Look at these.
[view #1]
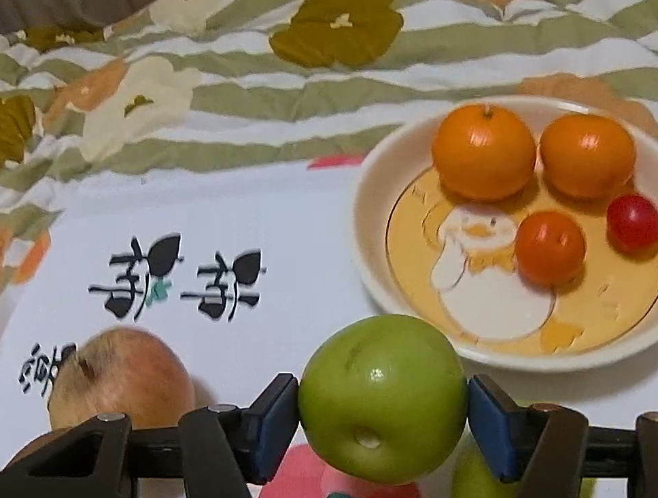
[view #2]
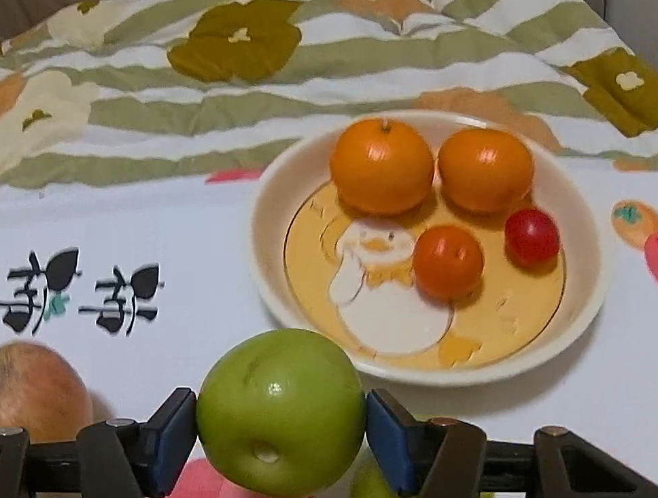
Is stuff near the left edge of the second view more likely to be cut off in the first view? No.
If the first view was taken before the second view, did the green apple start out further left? No.
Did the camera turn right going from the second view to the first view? No.
